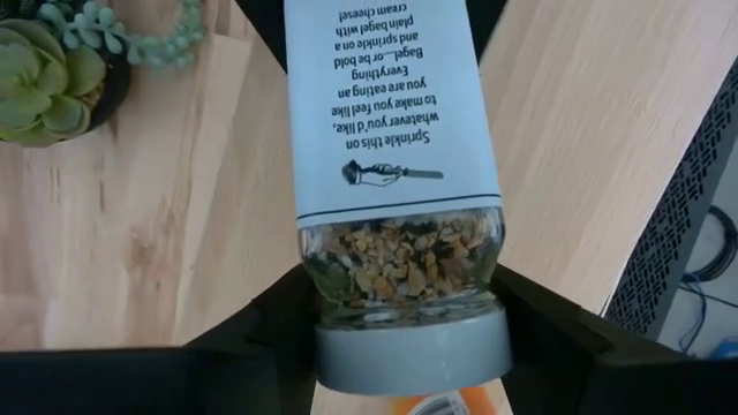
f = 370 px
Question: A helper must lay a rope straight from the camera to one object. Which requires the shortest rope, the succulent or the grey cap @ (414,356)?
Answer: the grey cap

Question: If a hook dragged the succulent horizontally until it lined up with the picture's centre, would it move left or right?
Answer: right

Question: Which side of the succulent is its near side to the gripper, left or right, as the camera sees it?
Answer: right

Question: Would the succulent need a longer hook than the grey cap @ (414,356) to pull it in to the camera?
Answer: yes

